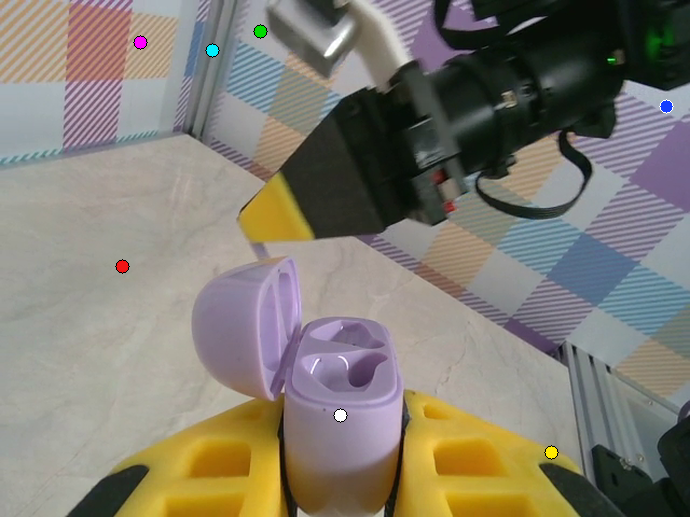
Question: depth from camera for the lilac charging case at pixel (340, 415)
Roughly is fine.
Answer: Approx. 61 millimeters.

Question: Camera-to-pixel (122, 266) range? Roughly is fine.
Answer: Approx. 418 millimeters.

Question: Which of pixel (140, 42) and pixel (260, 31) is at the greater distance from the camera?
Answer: Pixel (260, 31).

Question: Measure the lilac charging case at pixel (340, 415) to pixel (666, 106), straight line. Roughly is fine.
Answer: Approx. 655 millimeters.

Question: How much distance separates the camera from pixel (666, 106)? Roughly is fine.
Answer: Approx. 524 millimeters.

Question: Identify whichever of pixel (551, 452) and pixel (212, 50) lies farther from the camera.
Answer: Pixel (212, 50).

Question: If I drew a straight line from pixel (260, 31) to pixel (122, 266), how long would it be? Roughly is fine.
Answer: Approx. 465 millimeters.

